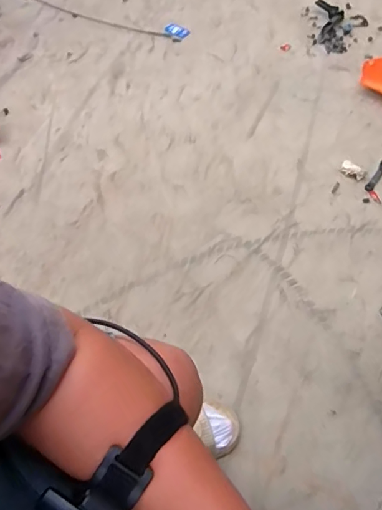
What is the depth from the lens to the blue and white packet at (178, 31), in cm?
160.9
